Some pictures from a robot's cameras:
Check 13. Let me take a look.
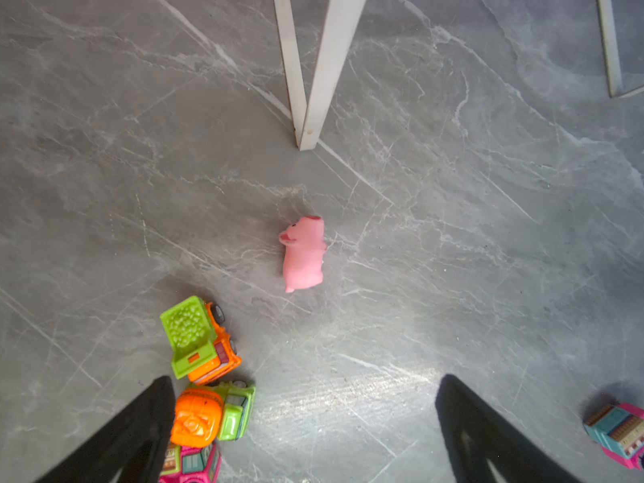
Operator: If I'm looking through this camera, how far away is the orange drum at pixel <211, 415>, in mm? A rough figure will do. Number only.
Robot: 157
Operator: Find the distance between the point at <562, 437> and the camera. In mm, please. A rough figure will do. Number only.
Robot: 241
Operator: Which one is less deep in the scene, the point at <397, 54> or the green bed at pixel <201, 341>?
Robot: green bed at pixel <201, 341>
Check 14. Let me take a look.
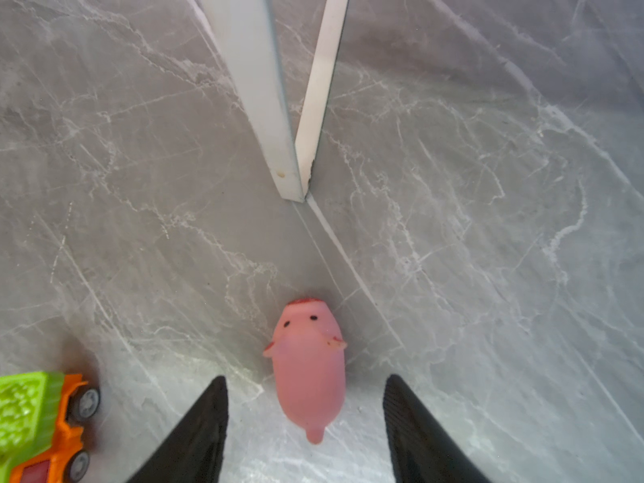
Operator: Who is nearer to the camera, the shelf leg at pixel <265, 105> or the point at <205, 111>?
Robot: shelf leg at pixel <265, 105>
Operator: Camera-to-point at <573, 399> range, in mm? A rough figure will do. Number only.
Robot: 129
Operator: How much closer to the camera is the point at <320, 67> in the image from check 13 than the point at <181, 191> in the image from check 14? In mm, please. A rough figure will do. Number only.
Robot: 31
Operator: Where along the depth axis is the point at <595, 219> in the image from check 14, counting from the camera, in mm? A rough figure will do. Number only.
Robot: 139
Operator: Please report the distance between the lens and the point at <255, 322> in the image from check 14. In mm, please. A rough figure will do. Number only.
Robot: 132
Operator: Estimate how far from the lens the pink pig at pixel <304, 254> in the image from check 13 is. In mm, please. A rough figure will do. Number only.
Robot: 170
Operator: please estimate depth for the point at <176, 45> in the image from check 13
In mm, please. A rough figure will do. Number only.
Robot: 184
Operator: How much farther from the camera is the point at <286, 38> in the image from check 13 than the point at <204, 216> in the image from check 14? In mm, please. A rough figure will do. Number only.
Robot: 57
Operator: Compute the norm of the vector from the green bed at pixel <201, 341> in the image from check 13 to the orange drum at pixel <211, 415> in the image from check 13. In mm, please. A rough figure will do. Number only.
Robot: 40
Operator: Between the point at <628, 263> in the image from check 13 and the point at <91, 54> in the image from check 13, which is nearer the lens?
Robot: point at <91, 54> in the image from check 13
